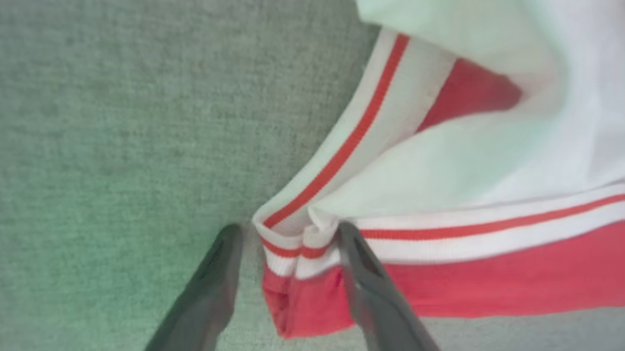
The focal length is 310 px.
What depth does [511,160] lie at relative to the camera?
93 mm

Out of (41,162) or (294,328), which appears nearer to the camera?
(41,162)

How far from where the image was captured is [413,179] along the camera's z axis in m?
0.093

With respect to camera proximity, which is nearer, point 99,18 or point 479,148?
point 99,18

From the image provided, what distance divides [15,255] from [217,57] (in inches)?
2.90

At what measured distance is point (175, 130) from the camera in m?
0.073

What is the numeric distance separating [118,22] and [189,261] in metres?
0.062

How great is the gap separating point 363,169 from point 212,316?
55 mm

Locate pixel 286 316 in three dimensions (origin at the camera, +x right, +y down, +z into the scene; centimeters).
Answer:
(-0.9, 5.0, 10.6)

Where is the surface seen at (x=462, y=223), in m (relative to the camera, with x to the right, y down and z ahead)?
(0.051, 0.016, 0.106)

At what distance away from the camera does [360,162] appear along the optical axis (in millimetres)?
89

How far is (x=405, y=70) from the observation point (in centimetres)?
8.2

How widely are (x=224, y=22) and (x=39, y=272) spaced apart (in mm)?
82

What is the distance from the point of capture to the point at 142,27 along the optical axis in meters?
0.064

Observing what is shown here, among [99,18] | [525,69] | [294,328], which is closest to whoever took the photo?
[99,18]

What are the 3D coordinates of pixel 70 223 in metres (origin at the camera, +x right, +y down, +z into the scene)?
(-0.062, 0.012, 0.075)

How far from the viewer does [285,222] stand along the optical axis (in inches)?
3.64

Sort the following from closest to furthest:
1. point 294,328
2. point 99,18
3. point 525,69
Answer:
point 99,18 < point 525,69 < point 294,328

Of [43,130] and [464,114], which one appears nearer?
[43,130]

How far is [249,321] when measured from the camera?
4.24 inches

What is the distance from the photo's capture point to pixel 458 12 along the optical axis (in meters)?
0.077

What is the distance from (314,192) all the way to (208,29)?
0.157 feet
